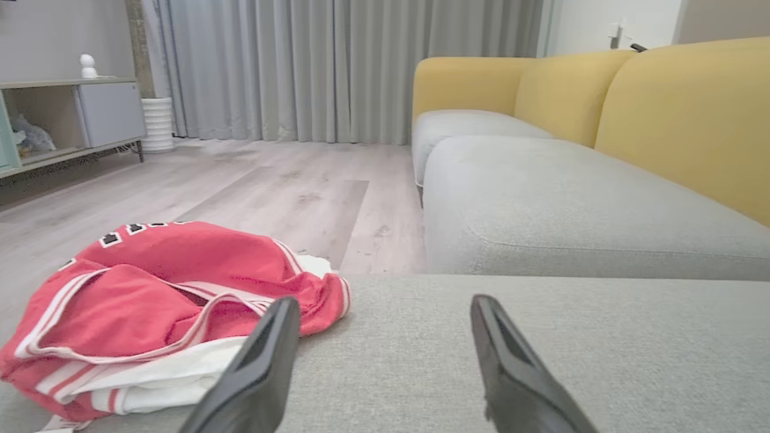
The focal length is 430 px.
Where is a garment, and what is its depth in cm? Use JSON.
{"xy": [141, 316], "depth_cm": 25.9}
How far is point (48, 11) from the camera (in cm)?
225.7
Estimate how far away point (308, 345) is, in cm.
30.9
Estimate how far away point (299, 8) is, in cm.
322.7
